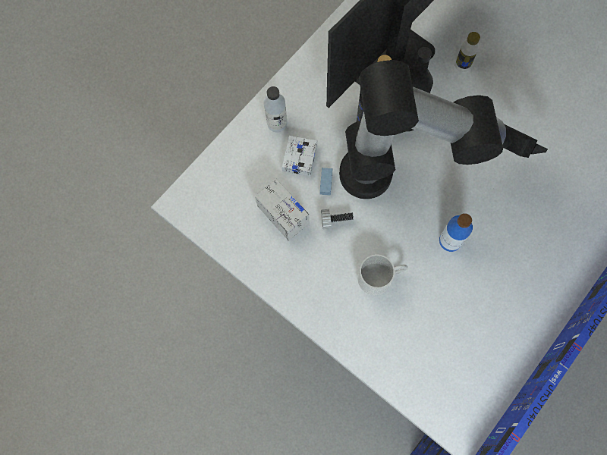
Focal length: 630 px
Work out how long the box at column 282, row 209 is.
Maybe 0.13 meters.
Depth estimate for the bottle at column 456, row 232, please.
That's 1.42 meters.
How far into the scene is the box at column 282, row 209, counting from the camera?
The camera is 1.50 meters from the box at column 282, row 209.
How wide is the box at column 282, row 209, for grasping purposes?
0.08 meters or so.
